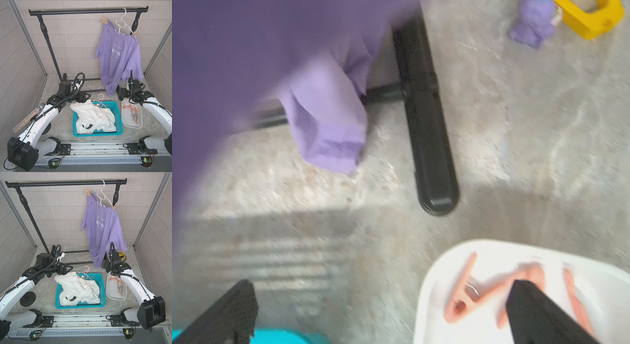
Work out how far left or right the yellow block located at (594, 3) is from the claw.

22.7 cm right

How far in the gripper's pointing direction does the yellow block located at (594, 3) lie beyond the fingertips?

about 26.2 cm

